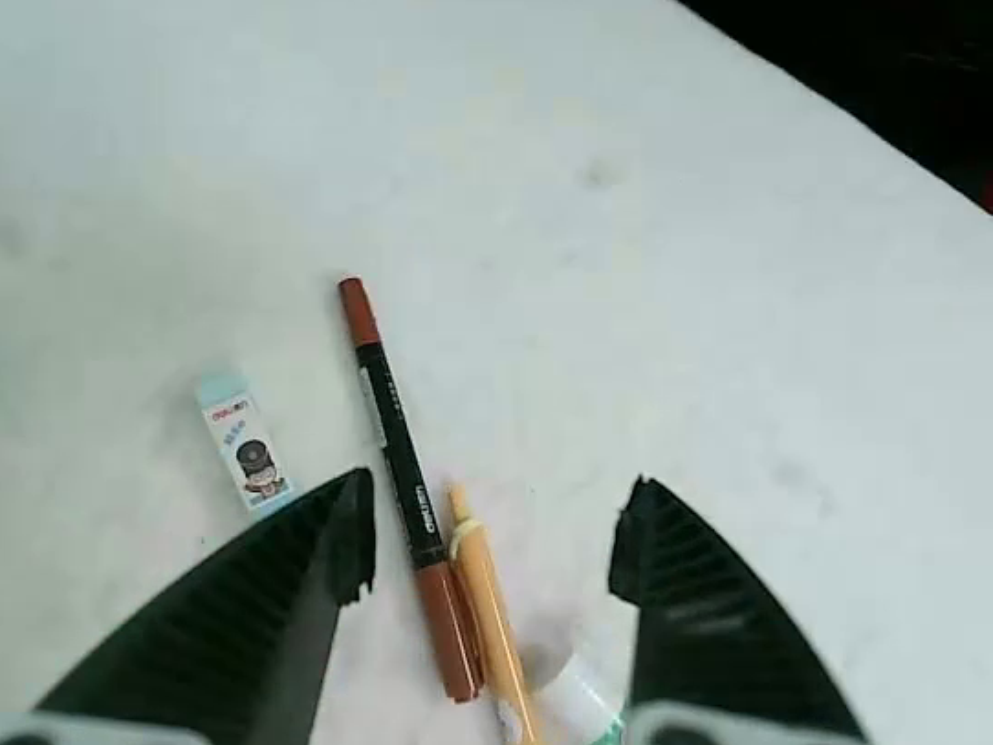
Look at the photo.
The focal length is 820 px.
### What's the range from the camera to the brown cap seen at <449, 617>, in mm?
Roughly 261 mm.

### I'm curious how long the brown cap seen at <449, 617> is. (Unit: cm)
Roughly 4 cm.

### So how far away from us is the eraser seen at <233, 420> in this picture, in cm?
Roughly 27 cm.

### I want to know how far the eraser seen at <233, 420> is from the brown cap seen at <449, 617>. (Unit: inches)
Roughly 4 in.

